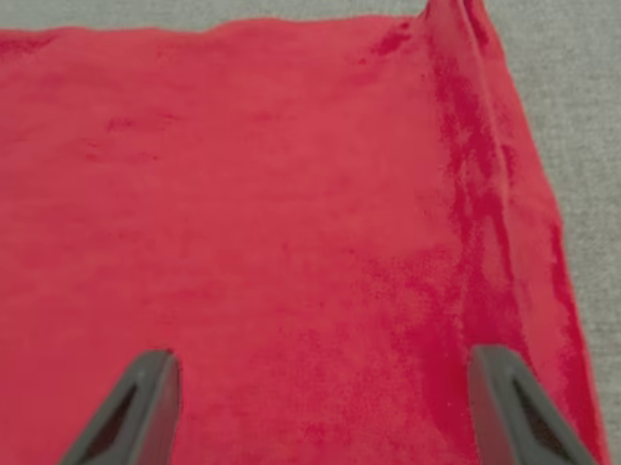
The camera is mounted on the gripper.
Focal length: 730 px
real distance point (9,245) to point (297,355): 0.078 m
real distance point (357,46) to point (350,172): 0.058 m
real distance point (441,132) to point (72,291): 0.097 m
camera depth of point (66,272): 0.162 m
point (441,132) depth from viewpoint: 0.186 m
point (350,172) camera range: 0.179 m
